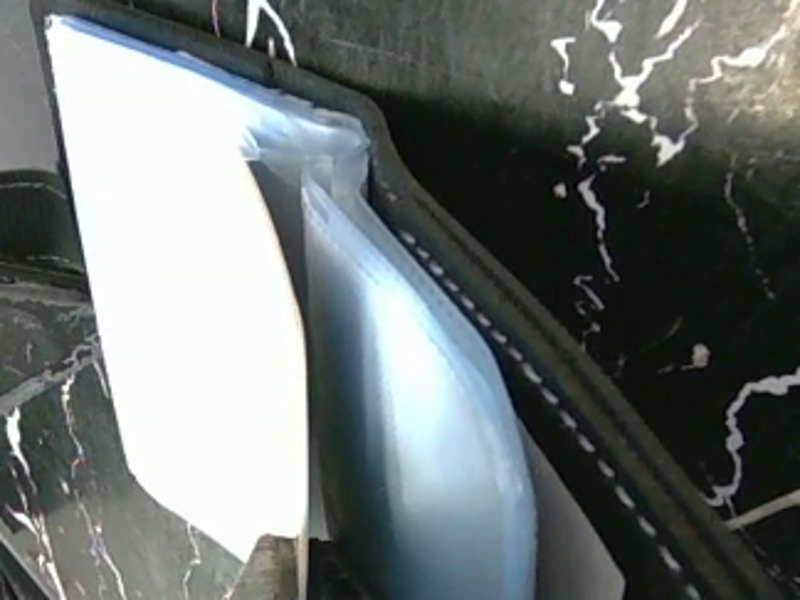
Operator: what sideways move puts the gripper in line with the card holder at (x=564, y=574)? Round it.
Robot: Looks like 0.03 m right.
